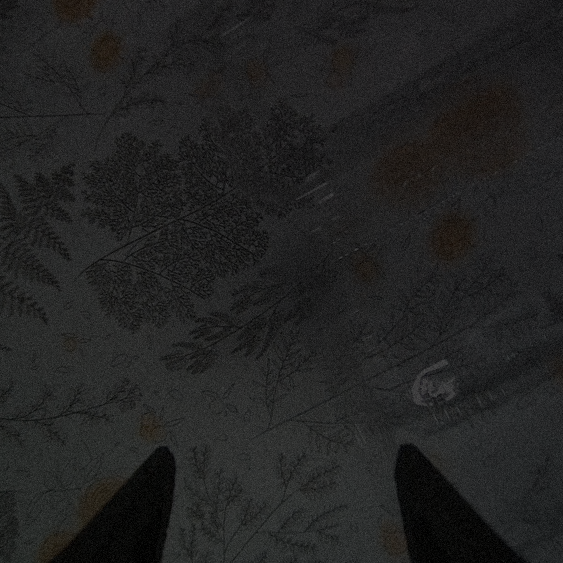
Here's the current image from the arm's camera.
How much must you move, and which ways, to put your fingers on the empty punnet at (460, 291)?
9.0 centimetres right / 1.3 centimetres up / 8.0 centimetres forward
